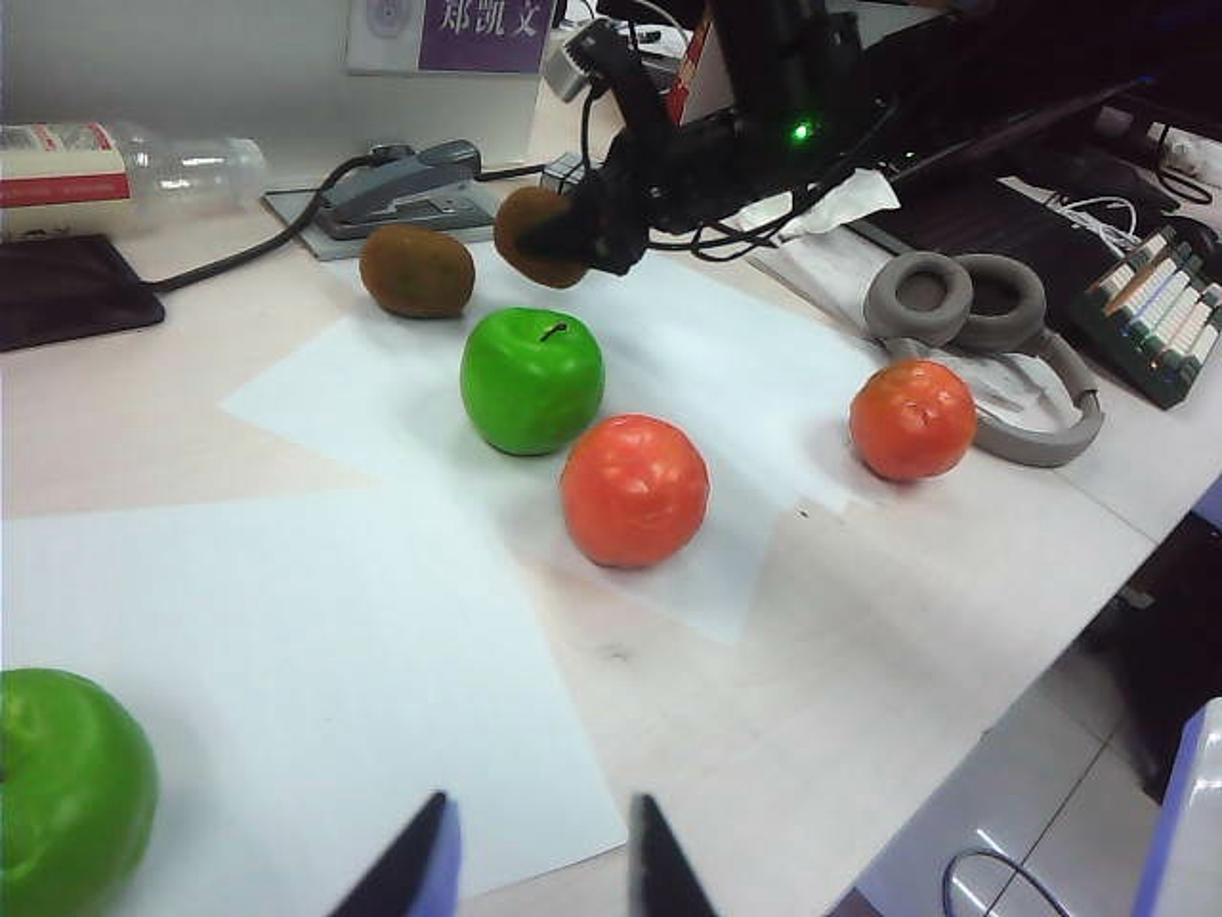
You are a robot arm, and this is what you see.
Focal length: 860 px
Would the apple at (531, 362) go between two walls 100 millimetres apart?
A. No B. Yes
B
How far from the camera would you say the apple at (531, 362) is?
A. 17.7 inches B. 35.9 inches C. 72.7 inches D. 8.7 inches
A
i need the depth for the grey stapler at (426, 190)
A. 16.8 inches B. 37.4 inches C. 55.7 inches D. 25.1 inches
D
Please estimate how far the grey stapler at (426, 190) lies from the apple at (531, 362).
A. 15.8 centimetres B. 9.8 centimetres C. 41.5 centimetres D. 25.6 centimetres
D
